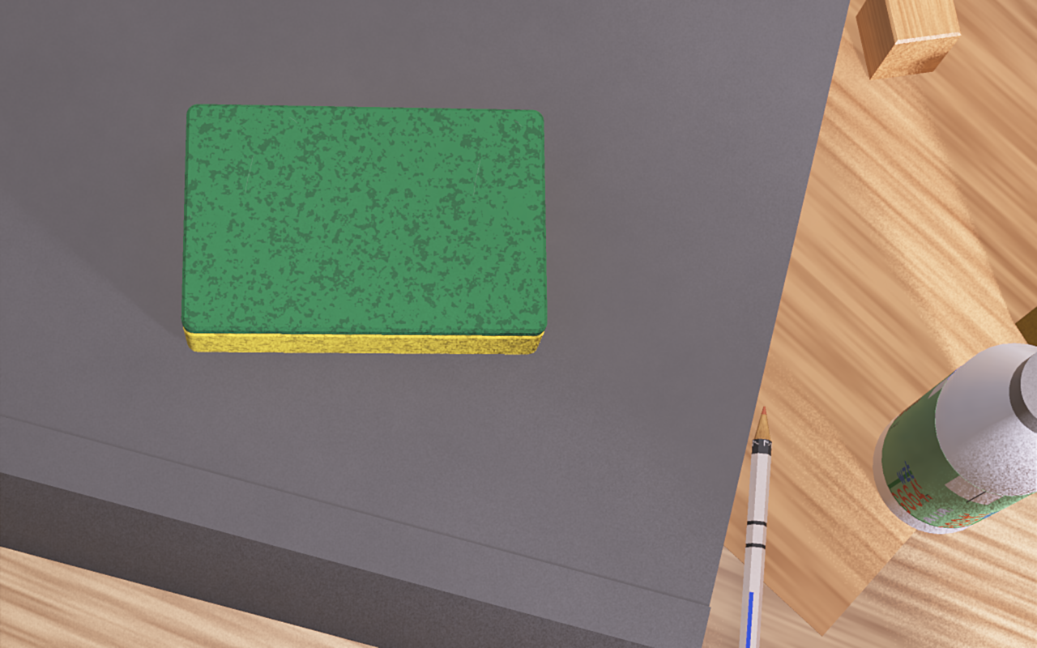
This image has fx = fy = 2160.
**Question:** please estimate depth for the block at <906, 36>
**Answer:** 88.6 centimeters.

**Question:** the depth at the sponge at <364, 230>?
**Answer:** 63.9 centimeters.

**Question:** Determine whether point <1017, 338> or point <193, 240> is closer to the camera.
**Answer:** Point <193, 240>.

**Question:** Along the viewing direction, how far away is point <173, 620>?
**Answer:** 84.7 centimeters.

